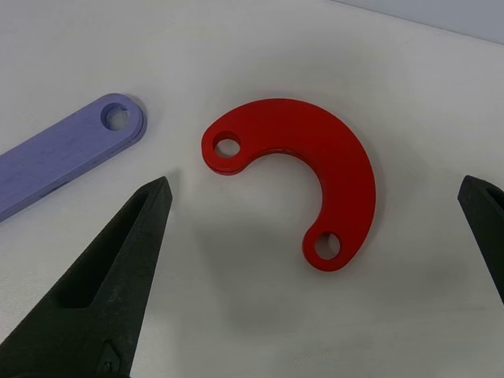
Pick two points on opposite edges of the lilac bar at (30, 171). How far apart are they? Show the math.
Actual span ≈ 2.0 cm
Endpoints: (16, 146), (44, 196)
Apparent span = sqrt((44 - 16)^2 + (196 - 146)^2) = 57 px
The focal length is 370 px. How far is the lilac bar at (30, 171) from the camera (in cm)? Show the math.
Distance from the camera = focal length * actual span / apparent span = 370 * 2.0 / 57 = 13.0 cm
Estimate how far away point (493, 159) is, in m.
0.145
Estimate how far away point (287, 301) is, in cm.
13.5
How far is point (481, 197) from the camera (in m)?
0.106
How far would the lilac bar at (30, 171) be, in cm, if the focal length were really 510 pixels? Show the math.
Distance from the camera = focal length * actual span / apparent span = 510 * 2.0 / 57 = 17.9 cm
